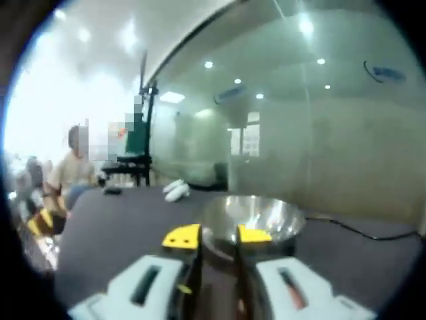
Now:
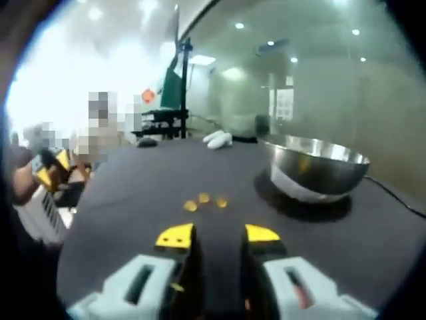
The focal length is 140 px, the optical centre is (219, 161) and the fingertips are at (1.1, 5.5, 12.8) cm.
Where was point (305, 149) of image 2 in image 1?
[244, 208]
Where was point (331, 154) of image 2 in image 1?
[271, 211]
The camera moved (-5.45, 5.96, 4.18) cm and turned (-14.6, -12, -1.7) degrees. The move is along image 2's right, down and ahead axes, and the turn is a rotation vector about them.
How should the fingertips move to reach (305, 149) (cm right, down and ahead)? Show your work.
In image 1: (244, 208)
Lens distortion: too large to triangulate
Estimated depth ≈ 25.4 cm
Right of the camera ≈ 18.2 cm
Down from the camera ≈ -2.6 cm
Offset = (right, down, depth) − fingertips = (18.2, -2.6, 25.4) − (1.1, 5.5, 12.8) = (17.1, -8.1, 12.6) cm
Between the fingers? no
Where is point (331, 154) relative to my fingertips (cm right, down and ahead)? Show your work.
In image 1: (271, 211)
Lens distortion: too large to triangulate
Estimated depth ≈ 21.8 cm
Right of the camera ≈ 23.0 cm
Down from the camera ≈ -1.5 cm
Offset = (right, down, depth) − fingertips = (23.0, -1.5, 21.8) − (1.1, 5.5, 12.8) = (21.9, -7.0, 9.0) cm
Between the fingers? no
